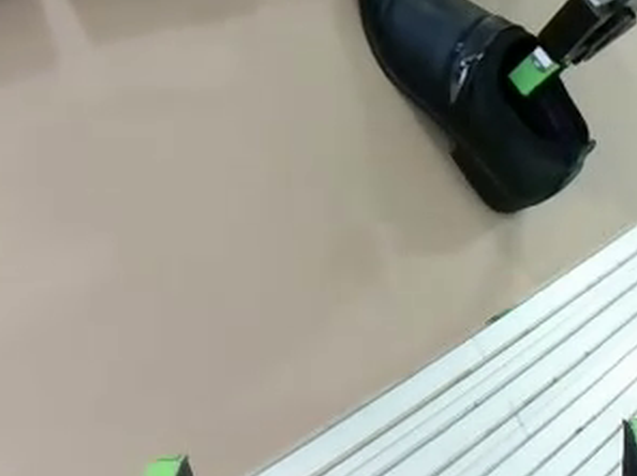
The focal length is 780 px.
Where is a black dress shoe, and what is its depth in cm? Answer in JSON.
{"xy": [447, 52], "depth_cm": 59.6}
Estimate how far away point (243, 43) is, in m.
0.574
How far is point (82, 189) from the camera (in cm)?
47.2
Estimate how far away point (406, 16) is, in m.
0.614
